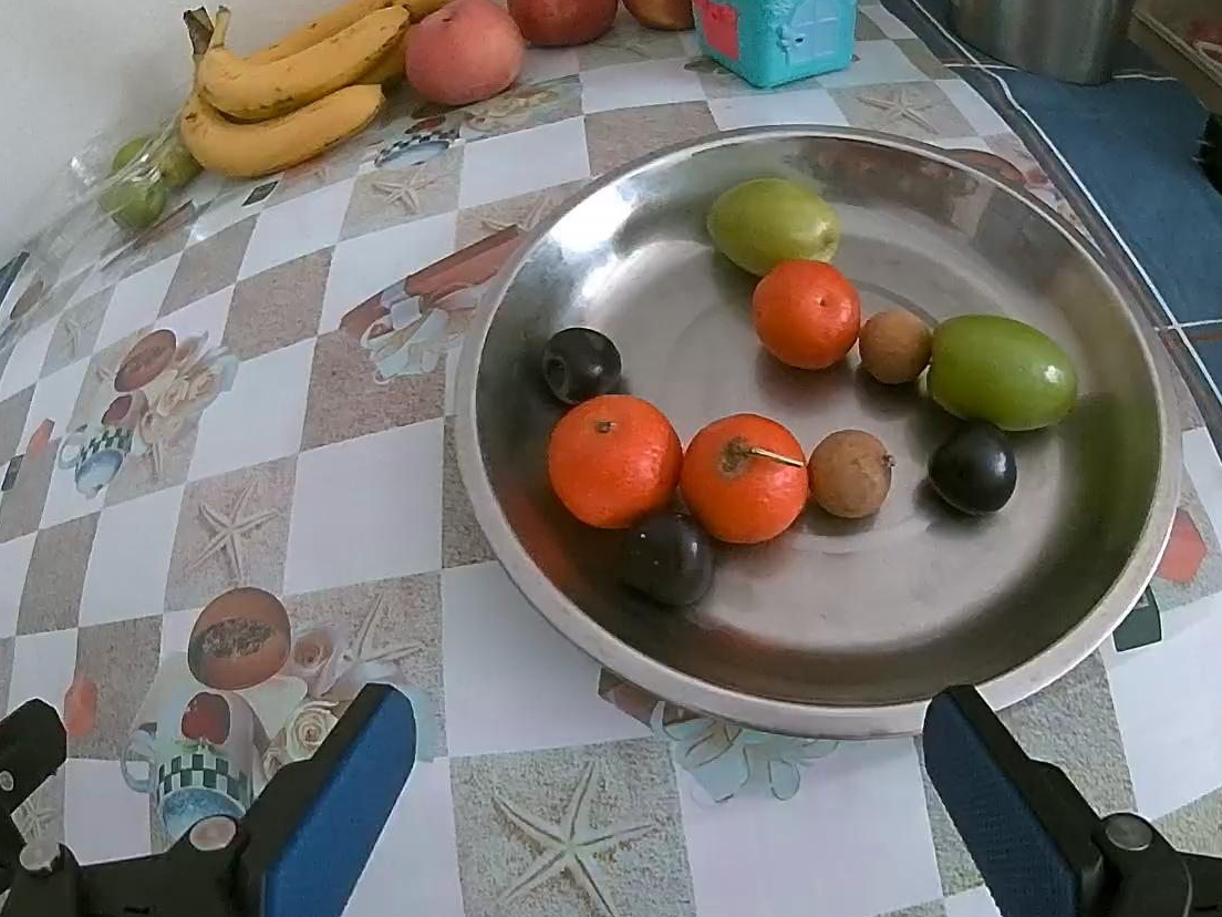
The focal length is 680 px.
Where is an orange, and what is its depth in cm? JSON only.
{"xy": [614, 446], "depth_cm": 18.7}
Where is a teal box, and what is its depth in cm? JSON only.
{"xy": [775, 21], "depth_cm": 27.5}
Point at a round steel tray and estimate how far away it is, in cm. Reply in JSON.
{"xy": [836, 626], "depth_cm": 18.8}
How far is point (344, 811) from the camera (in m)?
0.080
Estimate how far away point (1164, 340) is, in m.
0.217
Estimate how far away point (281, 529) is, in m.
0.228
